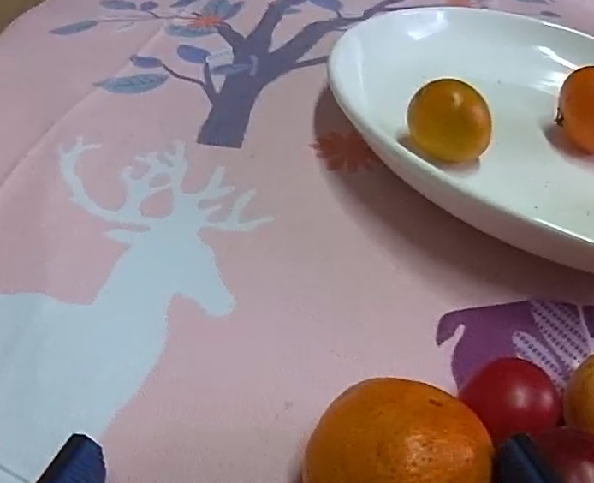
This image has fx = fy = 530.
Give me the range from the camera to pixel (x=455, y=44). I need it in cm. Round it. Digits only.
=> 32
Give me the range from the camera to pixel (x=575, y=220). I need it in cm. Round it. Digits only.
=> 21
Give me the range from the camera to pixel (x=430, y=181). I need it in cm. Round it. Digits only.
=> 18
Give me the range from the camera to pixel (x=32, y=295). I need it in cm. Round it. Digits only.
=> 18
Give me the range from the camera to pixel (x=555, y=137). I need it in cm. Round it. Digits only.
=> 26
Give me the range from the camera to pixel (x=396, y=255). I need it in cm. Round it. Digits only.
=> 20
